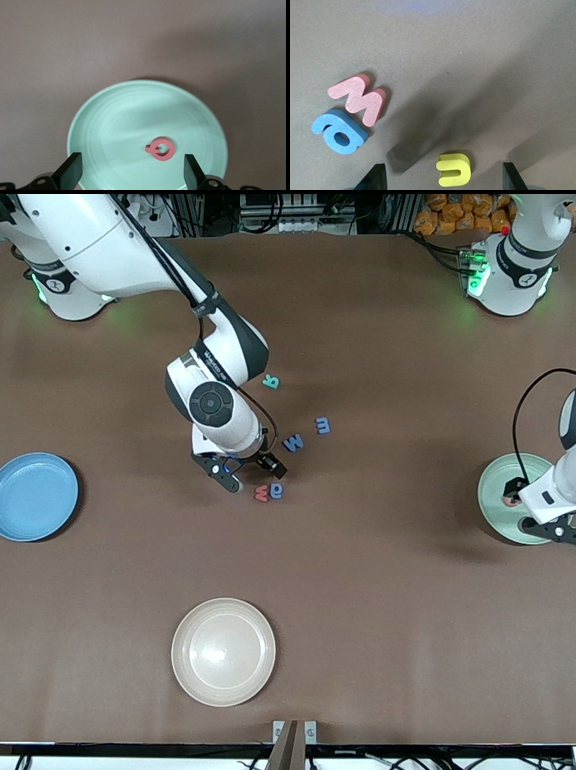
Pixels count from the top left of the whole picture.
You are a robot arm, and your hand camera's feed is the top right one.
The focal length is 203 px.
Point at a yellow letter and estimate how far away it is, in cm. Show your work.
Location: (454, 168)
Edges: (452, 153), (454, 186)
Apparent size = sqrt((454 - 452)^2 + (186 - 153)^2) = 33 px
Real size: about 2.5 cm
Depth = focal length * real size / apparent size = 203 * 2.5 / 33 = 15.4 cm
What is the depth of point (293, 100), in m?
0.138
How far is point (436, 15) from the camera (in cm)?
12.0
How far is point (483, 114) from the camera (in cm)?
13.9
